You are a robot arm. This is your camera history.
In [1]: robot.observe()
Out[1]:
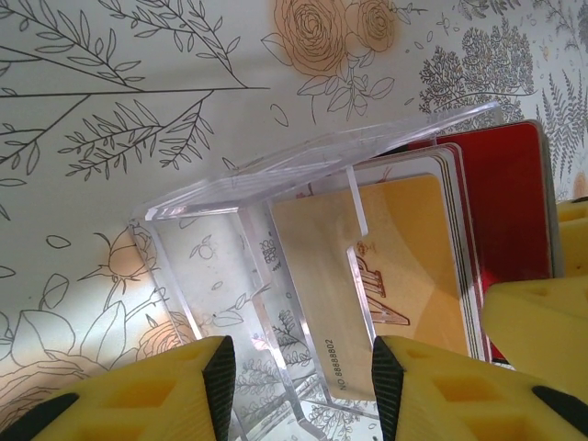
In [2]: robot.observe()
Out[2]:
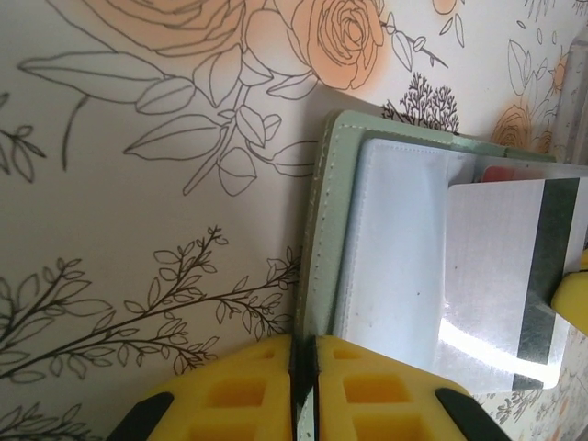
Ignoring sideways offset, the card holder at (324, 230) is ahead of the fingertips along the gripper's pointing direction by 0.8 cm.
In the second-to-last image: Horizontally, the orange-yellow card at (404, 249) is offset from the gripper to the right.
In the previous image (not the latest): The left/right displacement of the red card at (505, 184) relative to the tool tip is 5.9 cm to the right.
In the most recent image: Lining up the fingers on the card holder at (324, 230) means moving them 0.5 cm to the right and 3.2 cm up.
